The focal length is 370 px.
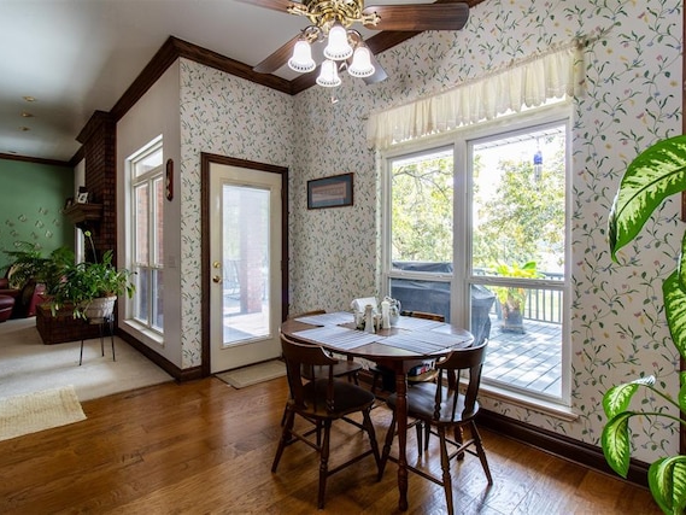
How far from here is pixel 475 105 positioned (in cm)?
243

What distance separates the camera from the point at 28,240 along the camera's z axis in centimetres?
688

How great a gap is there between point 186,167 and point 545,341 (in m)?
3.10

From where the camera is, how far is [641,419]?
187 cm

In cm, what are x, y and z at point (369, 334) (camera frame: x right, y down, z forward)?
(15, 44, 209)

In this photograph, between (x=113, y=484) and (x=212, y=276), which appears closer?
(x=113, y=484)

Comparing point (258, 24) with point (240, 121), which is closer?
point (258, 24)

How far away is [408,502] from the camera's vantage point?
175 cm

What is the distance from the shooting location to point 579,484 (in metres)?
1.88

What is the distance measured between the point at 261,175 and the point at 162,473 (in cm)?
268

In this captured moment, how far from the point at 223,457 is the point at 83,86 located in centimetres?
416

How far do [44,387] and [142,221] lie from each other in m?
2.06

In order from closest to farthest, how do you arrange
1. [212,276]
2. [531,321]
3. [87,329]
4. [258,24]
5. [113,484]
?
[113,484]
[531,321]
[258,24]
[212,276]
[87,329]

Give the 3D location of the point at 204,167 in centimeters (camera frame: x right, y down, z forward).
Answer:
(-126, -82, 334)

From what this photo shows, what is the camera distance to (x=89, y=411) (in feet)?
8.80

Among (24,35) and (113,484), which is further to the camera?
(24,35)

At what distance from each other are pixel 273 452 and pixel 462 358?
1.29 m

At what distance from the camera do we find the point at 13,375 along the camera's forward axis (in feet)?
11.1

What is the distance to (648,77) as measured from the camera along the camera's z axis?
1.82 meters

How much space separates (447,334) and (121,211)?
4.48 metres

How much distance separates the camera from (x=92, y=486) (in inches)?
73.4

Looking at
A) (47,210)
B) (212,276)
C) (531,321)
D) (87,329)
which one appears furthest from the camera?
(47,210)

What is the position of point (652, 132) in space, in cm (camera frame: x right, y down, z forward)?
(153, -62, 181)
